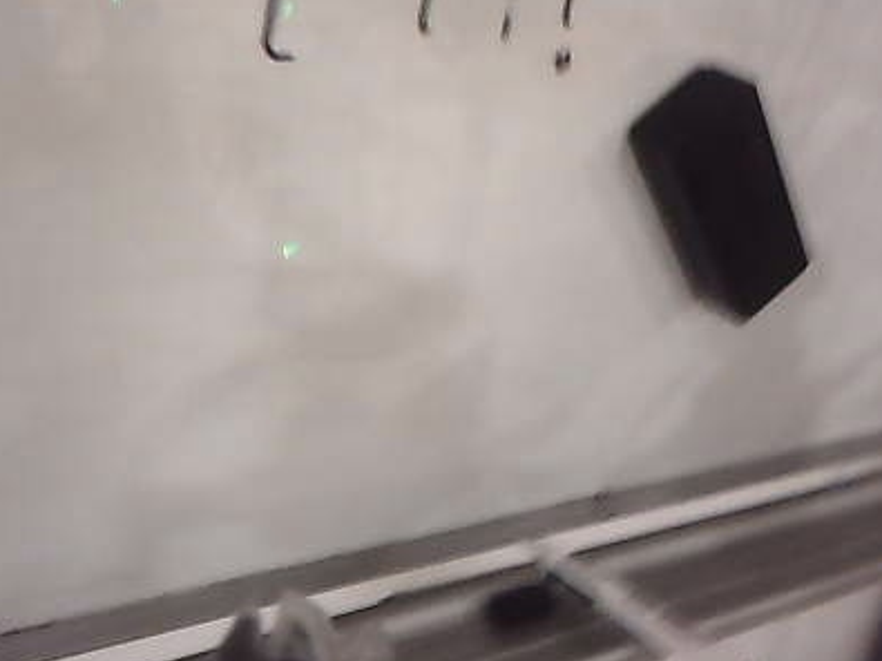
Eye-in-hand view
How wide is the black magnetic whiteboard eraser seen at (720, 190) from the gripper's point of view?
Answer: 5.9 cm
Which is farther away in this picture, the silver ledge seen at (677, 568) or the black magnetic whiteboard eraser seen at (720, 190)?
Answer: the silver ledge
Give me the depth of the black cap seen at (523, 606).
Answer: 49.4 cm
